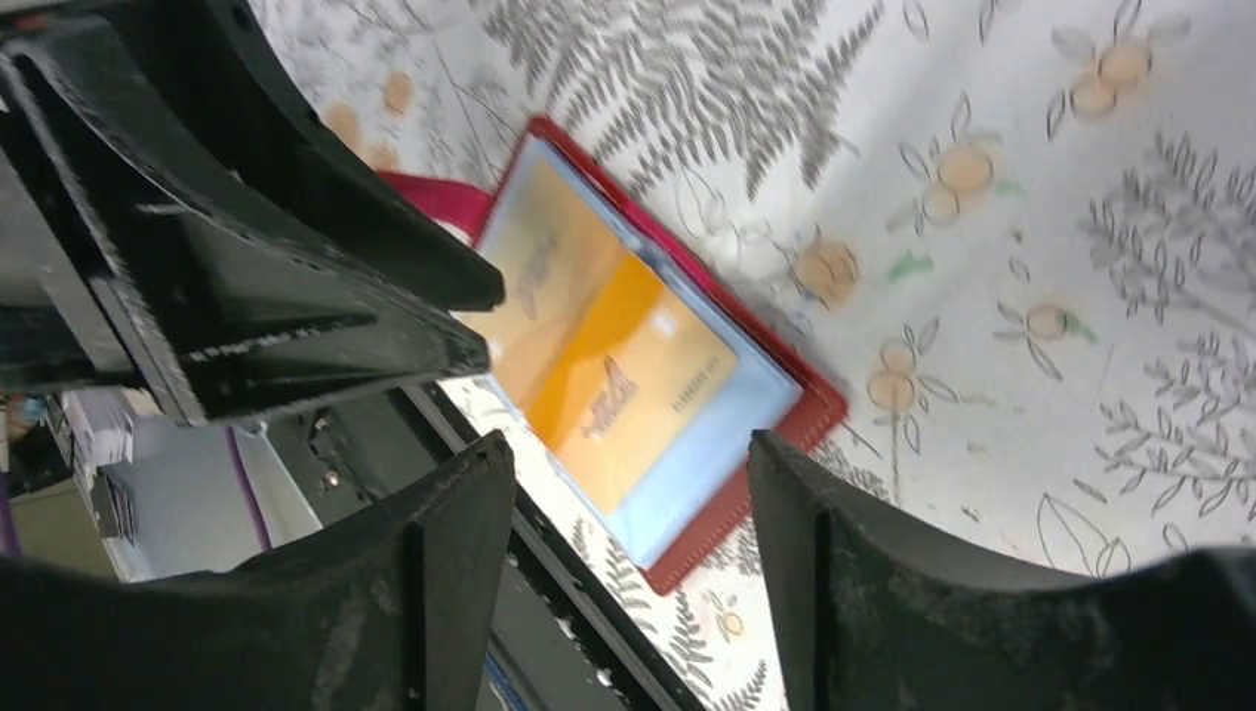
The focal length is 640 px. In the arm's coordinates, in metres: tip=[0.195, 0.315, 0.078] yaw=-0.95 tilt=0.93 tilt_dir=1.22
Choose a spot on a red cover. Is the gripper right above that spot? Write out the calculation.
Red cover: at (818, 414)
Spot straight below the gripper: (752, 397)
Error right in the image: about 0.020 m
Error up in the image: about -0.003 m
Image right, in the arm's axes = (cos(yaw), sin(yaw)) = (cos(-0.95), sin(-0.95)) = (0.582, -0.813)
Image up, in the arm's axes = (-sin(yaw), cos(yaw)) = (0.813, 0.582)
Move = error right * image right + error up * image up = 0.020 * (0.582, -0.813) + (-0.003) * (0.813, 0.582) = (0.009, -0.018) m
Goal = tip + move = (0.195, 0.315) + (0.009, -0.018) = (0.204, 0.297) m
Distance to move = sqrt(0.009^2 + (-0.018)^2) = 0.02012 m
Lined up (within 0.02 m)? 0.02012 >= 0.02, so no
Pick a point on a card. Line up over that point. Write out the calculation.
Card: at (643, 369)
Spot straight below the gripper: (752, 397)
Error right in the image: about -0.040 m
Error up in the image: about 0.005 m
Image right, in the arm's axes = (cos(yaw), sin(yaw)) = (cos(-0.95), sin(-0.95)) = (0.582, -0.813)
Image up, in the arm's axes = (-sin(yaw), cos(yaw)) = (0.813, 0.582)
Move = error right * image right + error up * image up = -0.040 * (0.582, -0.813) + 0.005 * (0.813, 0.582) = (-0.019, 0.035) m
Goal = tip + move = (0.195, 0.315) + (-0.019, 0.035) = (0.176, 0.350) m
Distance to move = sqrt((-0.019)^2 + 0.035^2) = 0.040 m
Lined up already (within 0.02 m)? 0.040 >= 0.02, so no
